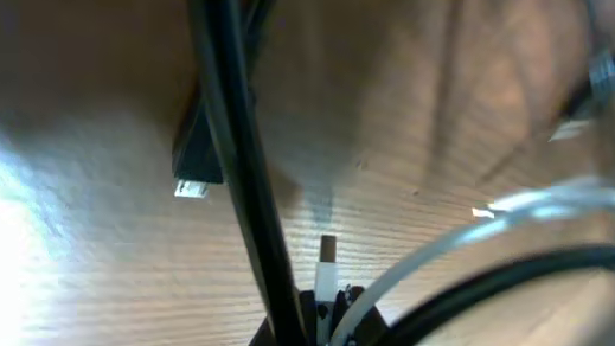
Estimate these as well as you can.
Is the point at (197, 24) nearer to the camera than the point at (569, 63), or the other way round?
point at (197, 24)

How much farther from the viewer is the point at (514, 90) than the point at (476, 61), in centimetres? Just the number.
2.0

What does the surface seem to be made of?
Brown wood or wood-look material

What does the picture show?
A close-up of black and whitish cables and a black connector with a metal end over a brown wood-grained surface, with part of a gripper at the bottom edge.

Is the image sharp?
No, much of it is blurry

